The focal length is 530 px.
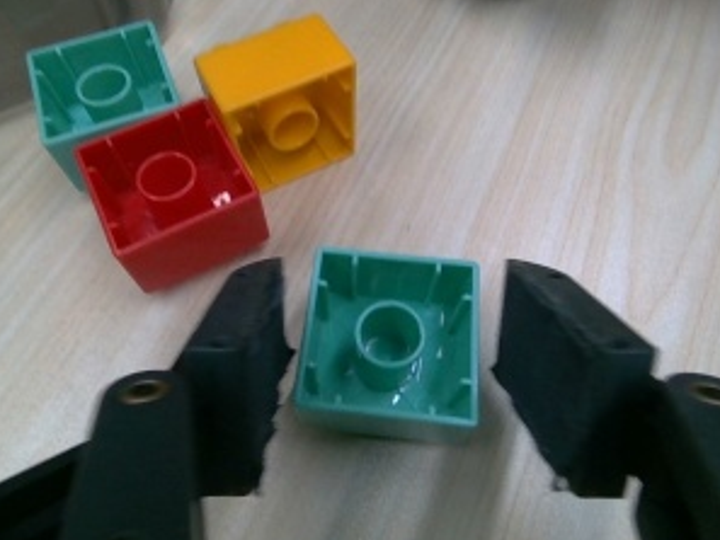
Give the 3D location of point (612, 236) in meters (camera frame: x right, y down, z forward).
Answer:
(0.064, -0.009, 0.134)

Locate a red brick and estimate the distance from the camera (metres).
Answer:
[170, 194], 0.122 metres

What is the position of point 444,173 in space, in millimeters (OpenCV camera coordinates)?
(23, -26, 142)

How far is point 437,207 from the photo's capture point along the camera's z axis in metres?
0.137

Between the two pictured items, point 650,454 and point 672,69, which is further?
point 672,69

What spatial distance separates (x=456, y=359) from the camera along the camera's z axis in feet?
0.296

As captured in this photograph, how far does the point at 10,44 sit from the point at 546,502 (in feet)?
0.621

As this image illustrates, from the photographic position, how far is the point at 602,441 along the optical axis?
7.1 cm

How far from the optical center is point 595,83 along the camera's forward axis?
15.8 centimetres

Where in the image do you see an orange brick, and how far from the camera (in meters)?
[289,100], 0.121 meters

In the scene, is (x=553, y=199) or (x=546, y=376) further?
(x=553, y=199)

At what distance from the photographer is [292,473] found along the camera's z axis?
0.107 meters

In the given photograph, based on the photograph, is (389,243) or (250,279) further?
(389,243)

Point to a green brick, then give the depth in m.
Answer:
[389,345], 0.109 m

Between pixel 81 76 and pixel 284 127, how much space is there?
5.2cm

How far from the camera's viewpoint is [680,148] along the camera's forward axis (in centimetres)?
14.7

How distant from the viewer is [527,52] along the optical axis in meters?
0.164

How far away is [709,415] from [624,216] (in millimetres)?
86

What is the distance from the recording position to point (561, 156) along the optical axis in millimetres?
145

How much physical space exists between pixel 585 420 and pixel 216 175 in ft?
0.318
